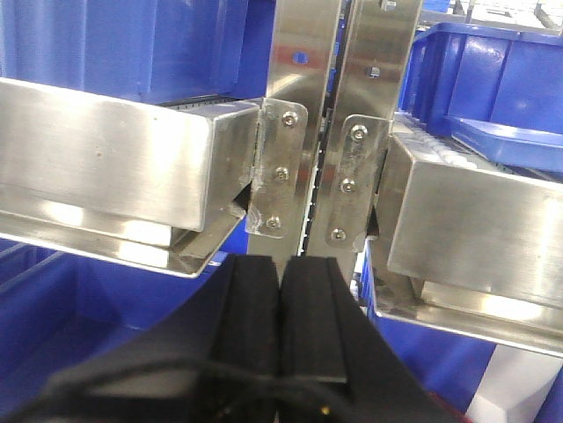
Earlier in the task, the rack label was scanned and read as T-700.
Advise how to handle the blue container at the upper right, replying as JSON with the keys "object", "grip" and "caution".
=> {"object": "blue container at the upper right", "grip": "hold it firmly by the rim or sides and keep it level", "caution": "move slowly and avoid knocking it against the metal uprights"}
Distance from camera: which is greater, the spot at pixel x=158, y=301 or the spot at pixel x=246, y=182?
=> the spot at pixel x=158, y=301
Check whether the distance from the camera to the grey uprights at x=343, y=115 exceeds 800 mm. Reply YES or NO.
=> NO
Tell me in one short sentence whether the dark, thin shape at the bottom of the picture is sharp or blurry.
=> The dark, thin shape at the bottom is blurry.
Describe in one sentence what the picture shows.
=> A dark gripper points toward a metal rack with two bolted uprights, shiny metal ledges on both sides, and blue plastic containers above and below.
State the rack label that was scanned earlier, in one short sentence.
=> The scanned rack label was T-700.
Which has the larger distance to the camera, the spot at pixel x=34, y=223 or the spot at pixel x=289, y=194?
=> the spot at pixel x=289, y=194
